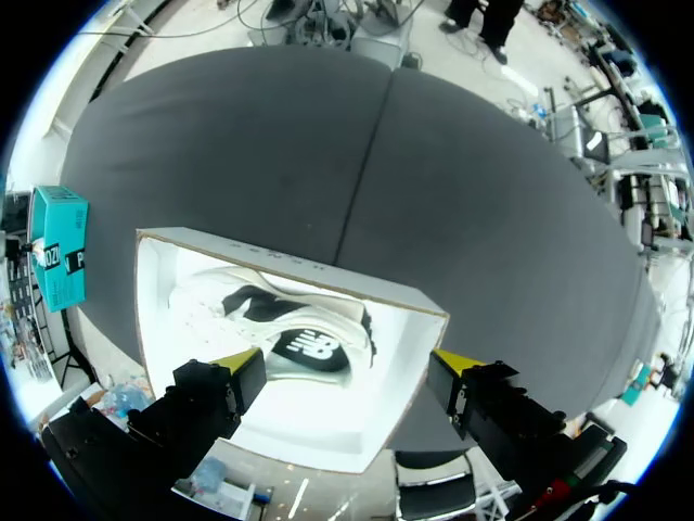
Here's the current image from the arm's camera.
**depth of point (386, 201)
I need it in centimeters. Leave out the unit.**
28.9

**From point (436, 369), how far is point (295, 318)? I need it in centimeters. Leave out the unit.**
16.1

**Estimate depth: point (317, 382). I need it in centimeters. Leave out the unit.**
24.4

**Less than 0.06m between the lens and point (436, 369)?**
No.

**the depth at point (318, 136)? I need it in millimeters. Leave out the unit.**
275

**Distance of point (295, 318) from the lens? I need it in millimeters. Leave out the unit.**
224

